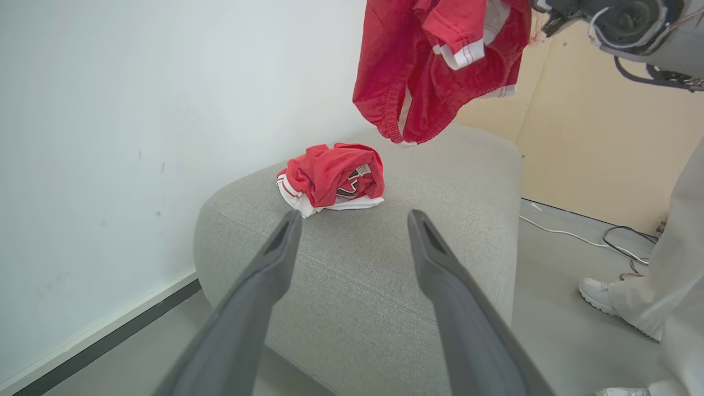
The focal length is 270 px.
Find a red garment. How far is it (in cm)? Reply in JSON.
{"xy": [333, 174], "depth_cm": 38.3}
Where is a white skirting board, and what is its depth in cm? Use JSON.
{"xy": [140, 306], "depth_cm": 55.5}
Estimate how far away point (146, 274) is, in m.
0.559
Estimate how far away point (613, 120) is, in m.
1.222
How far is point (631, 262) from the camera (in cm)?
111.0
